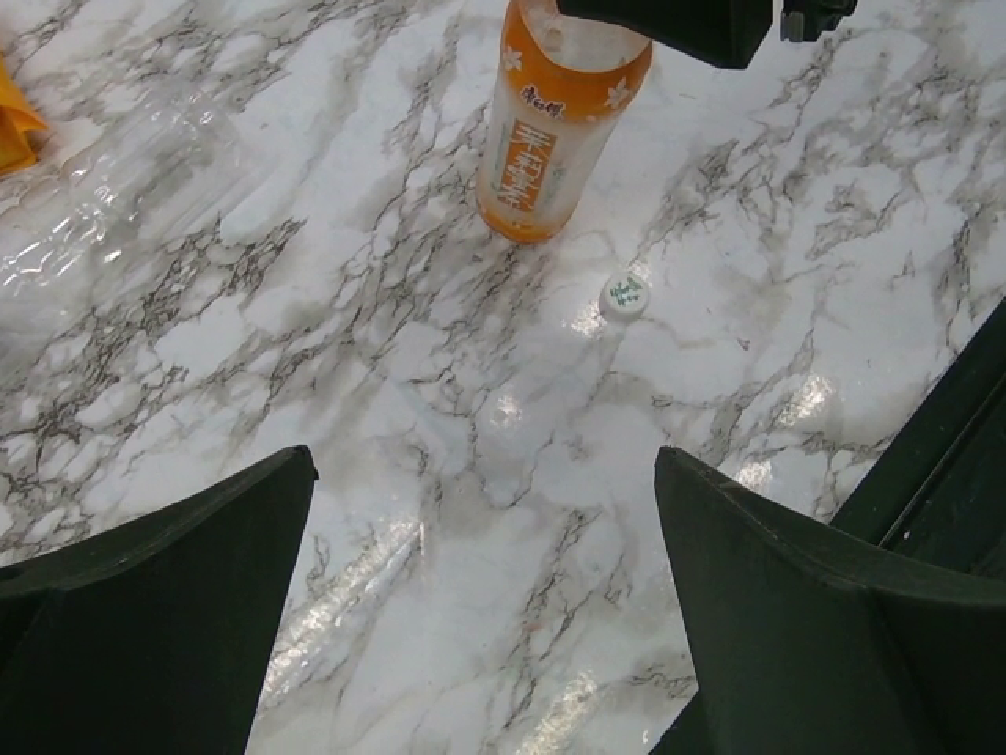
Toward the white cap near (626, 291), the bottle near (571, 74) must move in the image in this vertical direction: down.
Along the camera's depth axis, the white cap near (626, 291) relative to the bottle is farther.
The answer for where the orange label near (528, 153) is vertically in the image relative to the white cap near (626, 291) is up.
